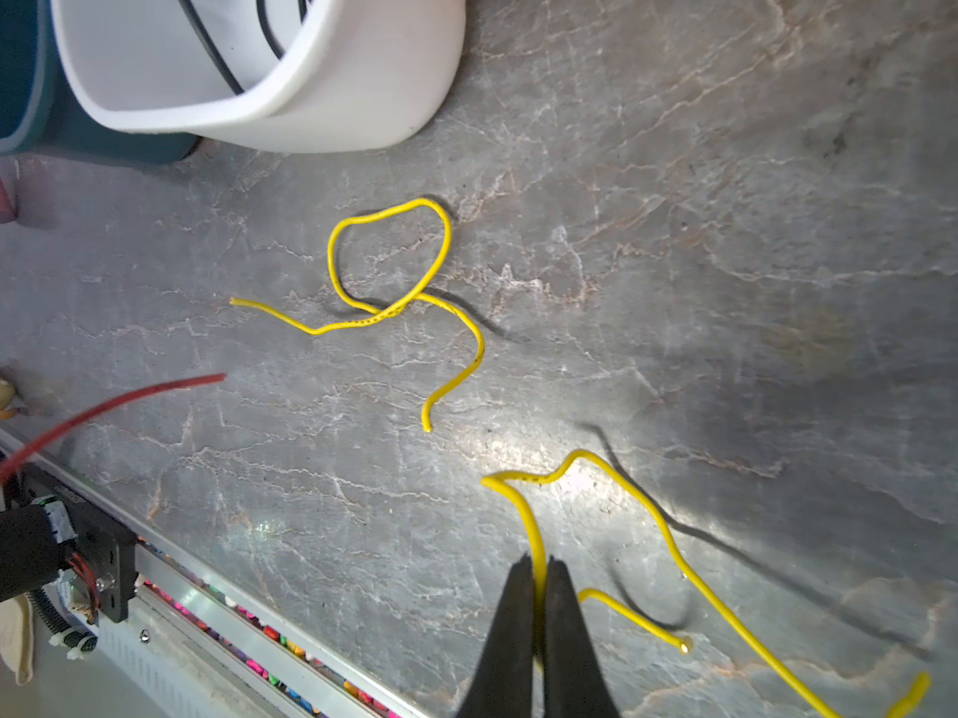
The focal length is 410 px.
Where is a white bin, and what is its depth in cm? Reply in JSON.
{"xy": [356, 84], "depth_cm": 12.3}
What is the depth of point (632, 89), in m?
0.135
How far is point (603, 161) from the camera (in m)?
0.140
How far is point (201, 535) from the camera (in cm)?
27.0
